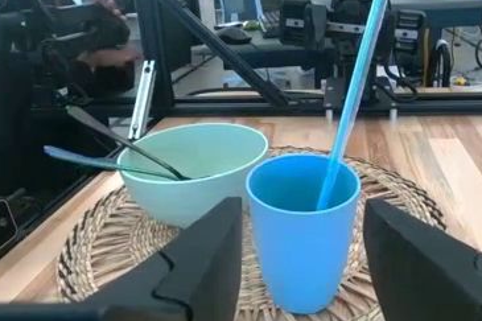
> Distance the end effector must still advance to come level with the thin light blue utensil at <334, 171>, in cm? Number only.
17.5
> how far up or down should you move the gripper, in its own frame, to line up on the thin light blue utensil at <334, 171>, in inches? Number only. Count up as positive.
-2.7
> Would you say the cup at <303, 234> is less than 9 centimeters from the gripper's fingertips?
no
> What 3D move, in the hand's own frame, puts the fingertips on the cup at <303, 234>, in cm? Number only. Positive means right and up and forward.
(1.5, -9.6, 13.9)
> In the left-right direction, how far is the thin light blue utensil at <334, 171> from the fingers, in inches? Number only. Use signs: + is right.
1.5
